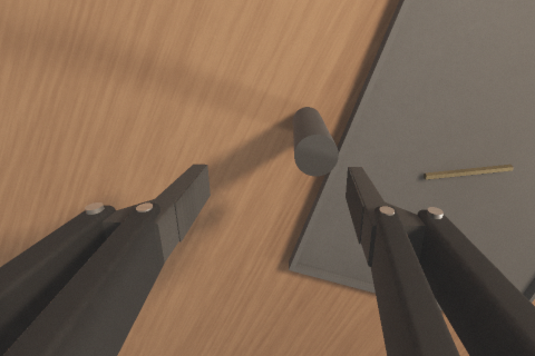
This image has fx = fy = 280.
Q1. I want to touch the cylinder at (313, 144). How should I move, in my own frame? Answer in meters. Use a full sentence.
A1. In the end effector's own frame, reaching the cylinder at (313, 144) takes a move of 0.016 meters right, 0.017 meters up and 0.001 meters forward.

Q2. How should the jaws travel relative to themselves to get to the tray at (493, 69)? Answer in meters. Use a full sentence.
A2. Measured from the fingertips in the gripper frame, the tray at (493, 69) lies 0.138 meters right, 0.044 meters up and 0.075 meters forward.

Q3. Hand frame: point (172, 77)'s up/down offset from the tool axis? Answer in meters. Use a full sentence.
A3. The up/down offset of point (172, 77) from the tool axis, in the end effector's frame, is 0.040 meters up.

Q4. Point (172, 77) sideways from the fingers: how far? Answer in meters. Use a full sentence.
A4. Relative to the jaws, the side-to-side position of point (172, 77) is 0.072 meters left.

